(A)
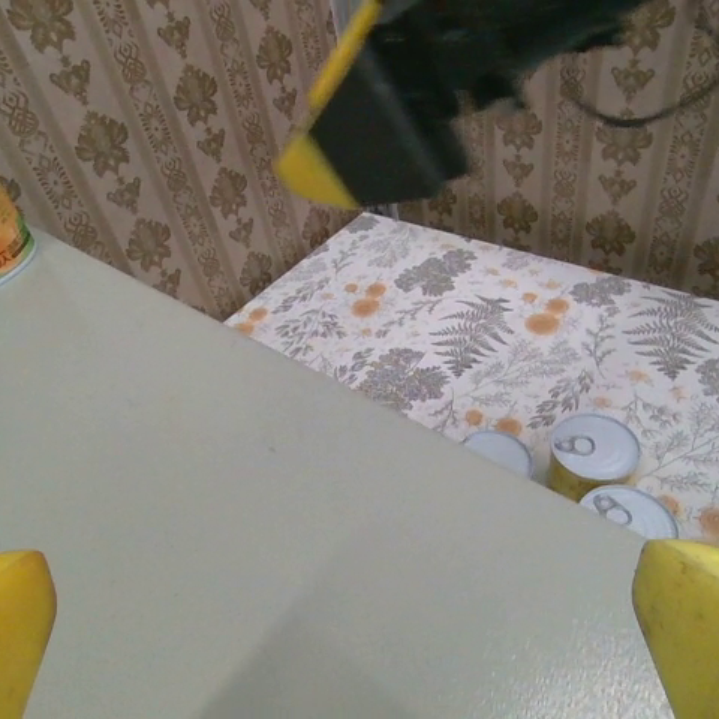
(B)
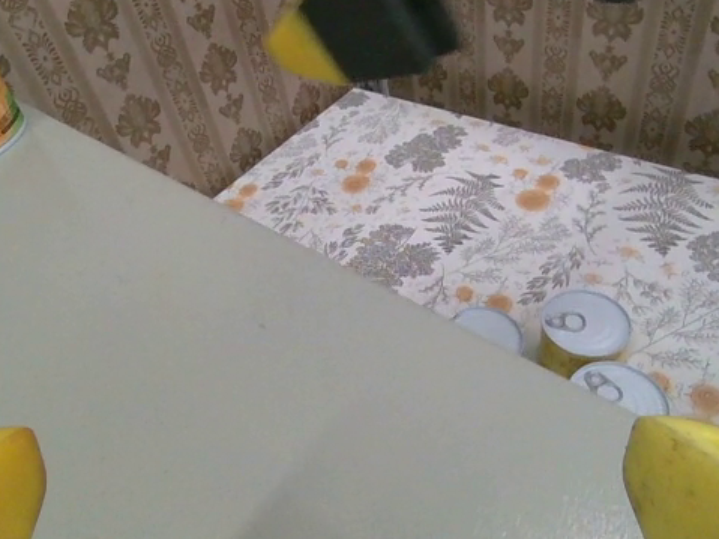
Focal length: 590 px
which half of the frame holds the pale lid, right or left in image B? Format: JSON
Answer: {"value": "right"}
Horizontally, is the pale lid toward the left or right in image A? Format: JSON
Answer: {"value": "right"}
